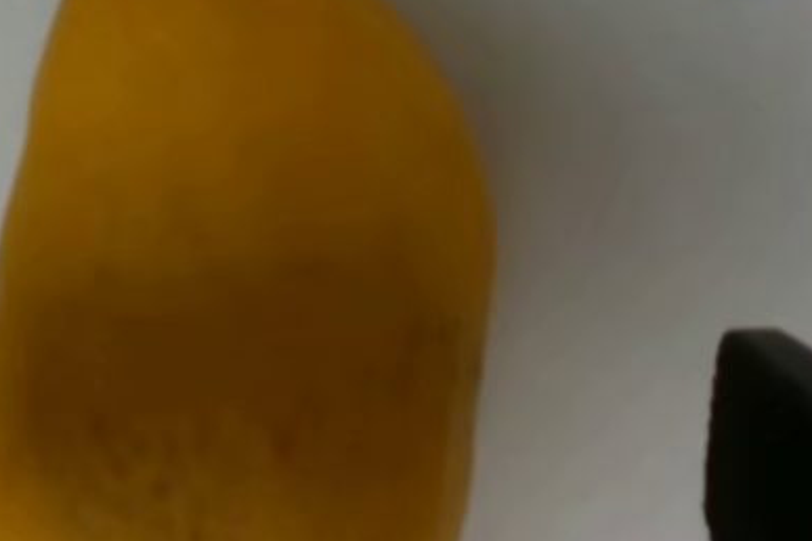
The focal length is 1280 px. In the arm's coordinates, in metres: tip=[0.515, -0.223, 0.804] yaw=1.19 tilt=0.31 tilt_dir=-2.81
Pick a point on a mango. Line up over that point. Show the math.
Mango: pixel (229, 269)
Going straight down, the gripper lands at: (281, 345)
Error right in the picture ≈ -0.005 m
Error up in the picture ≈ 0.008 m
Picture right, in the arm's axes = (cos(yaw), sin(yaw)) = (cos(1.19), sin(1.19)) = (0.372, 0.928)
Picture up, in the arm's axes = (-sin(yaw), cos(yaw)) = (-0.928, 0.372)
Move = error right × picture right + error up × picture up = -0.005 × (0.372, 0.928) + 0.008 × (-0.928, 0.372) = (-0.009, -0.002) m
Target = tip + move = (0.515, -0.223) + (-0.009, -0.002) = (0.506, -0.225) m
Distance to move = √((-0.009)² + (-0.002)²) = 0.009 m
Lined up before moving (within 0.02 m)? 0.009 < 0.02, so yes
